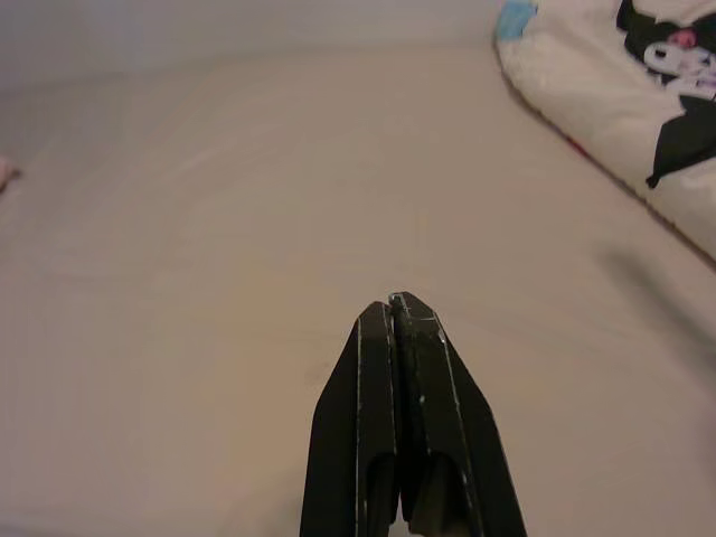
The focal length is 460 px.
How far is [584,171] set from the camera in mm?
626

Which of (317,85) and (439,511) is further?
(317,85)

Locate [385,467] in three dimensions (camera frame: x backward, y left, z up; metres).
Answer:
(-0.067, -0.004, -0.029)

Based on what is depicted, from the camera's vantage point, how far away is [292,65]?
87.9 centimetres

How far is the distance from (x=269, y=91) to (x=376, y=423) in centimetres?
85.4

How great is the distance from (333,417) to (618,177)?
652mm

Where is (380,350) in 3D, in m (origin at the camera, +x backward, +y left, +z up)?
(-0.082, -0.004, -0.015)

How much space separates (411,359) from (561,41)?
31.94 inches

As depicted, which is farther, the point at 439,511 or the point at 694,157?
the point at 694,157

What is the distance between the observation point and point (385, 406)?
2.84 inches

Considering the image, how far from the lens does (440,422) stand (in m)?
0.068

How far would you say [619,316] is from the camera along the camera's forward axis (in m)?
0.479

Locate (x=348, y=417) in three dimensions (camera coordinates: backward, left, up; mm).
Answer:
(-73, 2, -24)

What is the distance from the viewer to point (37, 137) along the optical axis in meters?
0.890

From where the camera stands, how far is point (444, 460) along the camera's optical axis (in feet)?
0.213

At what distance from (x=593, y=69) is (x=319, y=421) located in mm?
753

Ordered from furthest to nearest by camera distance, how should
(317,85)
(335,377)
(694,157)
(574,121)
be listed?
(317,85) > (574,121) > (694,157) > (335,377)

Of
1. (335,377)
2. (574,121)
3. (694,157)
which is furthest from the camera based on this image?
(574,121)

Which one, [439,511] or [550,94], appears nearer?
[439,511]

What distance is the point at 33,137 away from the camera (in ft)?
2.939

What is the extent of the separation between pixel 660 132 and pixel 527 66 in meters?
0.260

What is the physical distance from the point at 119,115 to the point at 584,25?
833 millimetres

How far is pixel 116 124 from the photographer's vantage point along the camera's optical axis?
2.788ft
